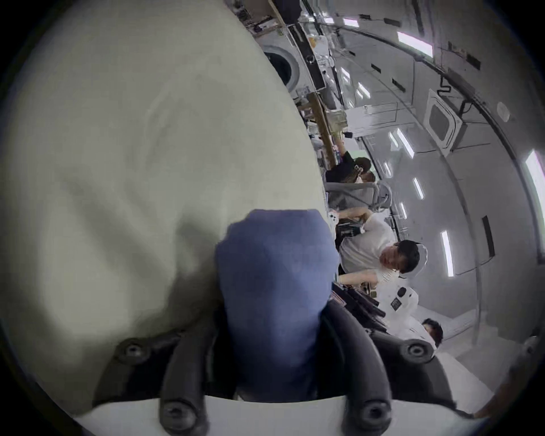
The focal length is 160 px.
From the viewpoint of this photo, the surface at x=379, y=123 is 4954 millimeters away.
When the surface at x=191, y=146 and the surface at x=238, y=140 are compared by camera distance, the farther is the surface at x=238, y=140.
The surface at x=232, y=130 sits 124 millimeters from the camera.
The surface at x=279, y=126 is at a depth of 280 millimeters.
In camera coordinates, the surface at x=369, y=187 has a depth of 1228 millimeters.
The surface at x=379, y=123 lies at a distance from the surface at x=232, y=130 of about 7601 millimeters.
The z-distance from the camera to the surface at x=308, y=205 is 360 millimeters.
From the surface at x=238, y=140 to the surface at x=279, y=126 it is 192 millimeters.
